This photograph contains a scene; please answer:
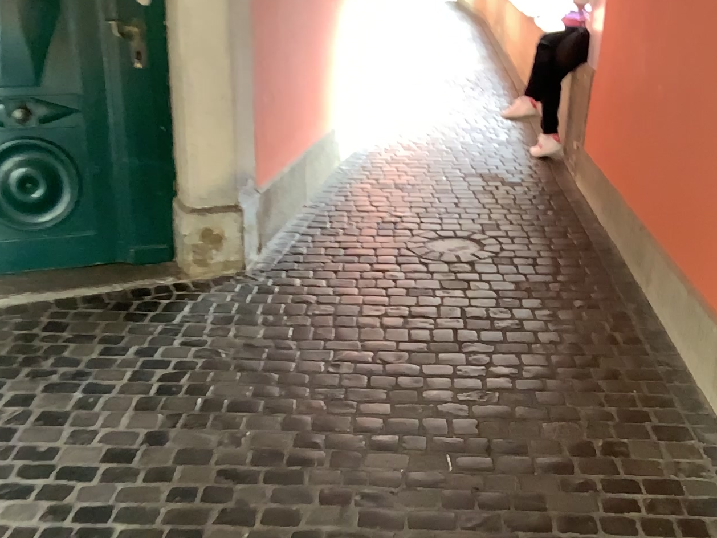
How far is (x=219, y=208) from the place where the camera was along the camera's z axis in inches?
145

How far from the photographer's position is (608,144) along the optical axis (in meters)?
4.34

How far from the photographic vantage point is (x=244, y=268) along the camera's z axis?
378 centimetres

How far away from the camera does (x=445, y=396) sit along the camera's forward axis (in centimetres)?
281

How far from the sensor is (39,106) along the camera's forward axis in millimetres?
3552

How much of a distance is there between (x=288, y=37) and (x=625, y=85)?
161 cm

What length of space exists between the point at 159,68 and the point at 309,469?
190cm

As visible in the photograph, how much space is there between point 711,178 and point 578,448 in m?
1.00

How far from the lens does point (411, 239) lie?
161 inches

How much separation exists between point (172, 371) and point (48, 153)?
46.6 inches

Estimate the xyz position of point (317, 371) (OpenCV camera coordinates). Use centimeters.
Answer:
(-13, 34, 296)

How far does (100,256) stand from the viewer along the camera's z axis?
3.81 m

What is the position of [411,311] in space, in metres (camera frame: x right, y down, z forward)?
(0.20, 0.16, 3.39)

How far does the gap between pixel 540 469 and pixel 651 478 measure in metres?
0.30

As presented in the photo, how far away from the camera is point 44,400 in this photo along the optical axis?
2.81 m

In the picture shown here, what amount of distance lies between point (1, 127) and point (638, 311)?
2.51 meters

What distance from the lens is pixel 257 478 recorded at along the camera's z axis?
2411 millimetres

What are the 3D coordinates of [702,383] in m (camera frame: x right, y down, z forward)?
(1.09, 0.36, 2.82)
